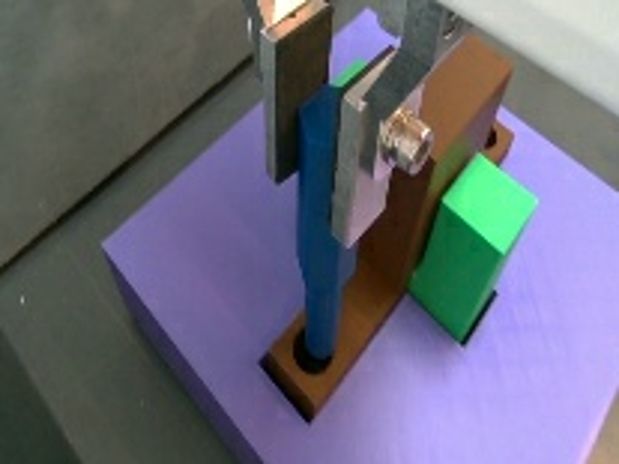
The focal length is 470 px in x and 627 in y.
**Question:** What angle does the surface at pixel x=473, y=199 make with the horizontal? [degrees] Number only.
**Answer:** 1

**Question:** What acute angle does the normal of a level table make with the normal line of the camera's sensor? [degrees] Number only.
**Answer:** 40

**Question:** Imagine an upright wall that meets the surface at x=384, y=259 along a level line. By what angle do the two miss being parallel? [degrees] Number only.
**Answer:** 1

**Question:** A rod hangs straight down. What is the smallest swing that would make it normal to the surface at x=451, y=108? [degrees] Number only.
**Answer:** 0

